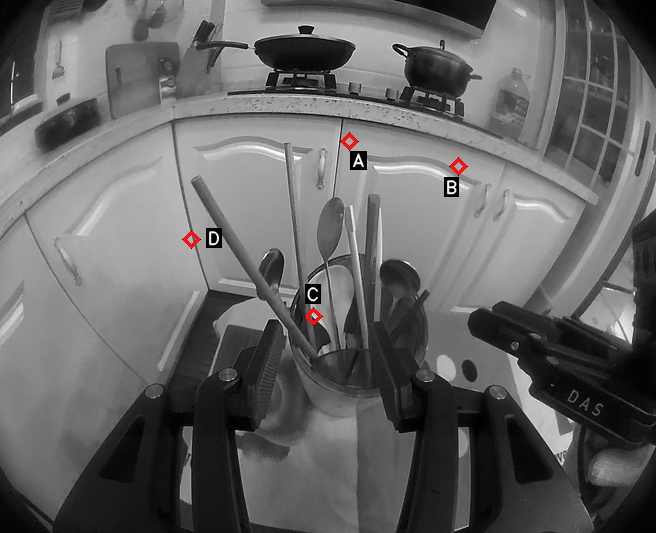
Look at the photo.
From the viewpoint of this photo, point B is 21.0 inches away.
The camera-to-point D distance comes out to 30.0 inches.
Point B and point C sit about 21.8 inches from each other.
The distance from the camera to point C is 8.8 inches.
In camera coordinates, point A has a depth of 21.0 inches.
